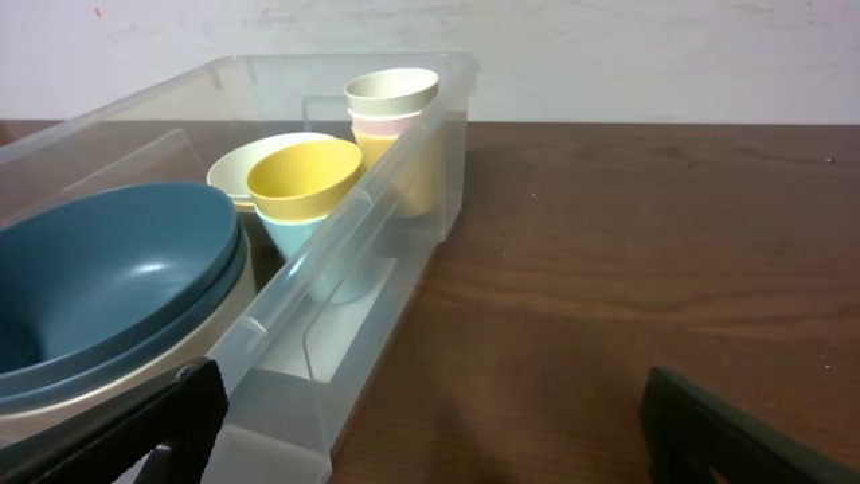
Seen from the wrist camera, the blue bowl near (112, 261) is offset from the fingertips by 0.22 metres to the left.
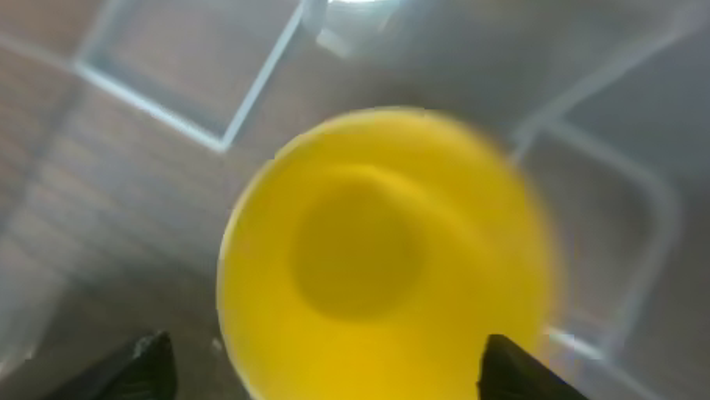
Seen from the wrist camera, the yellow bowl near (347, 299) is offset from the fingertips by 0.01 metres to the right.
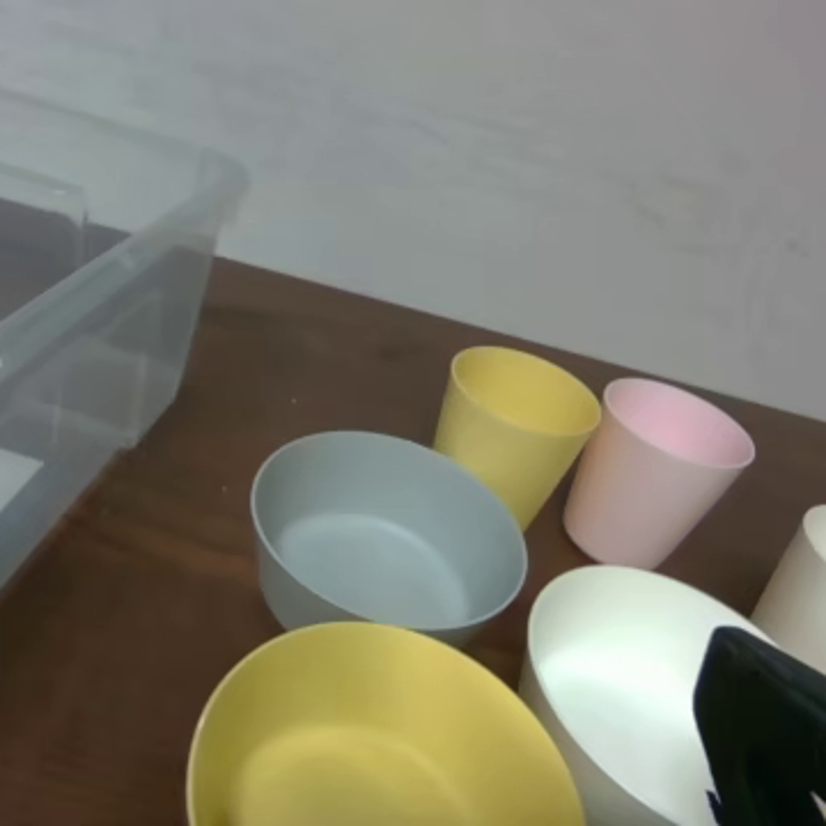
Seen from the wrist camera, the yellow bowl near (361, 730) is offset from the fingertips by 0.01 metres to the right.
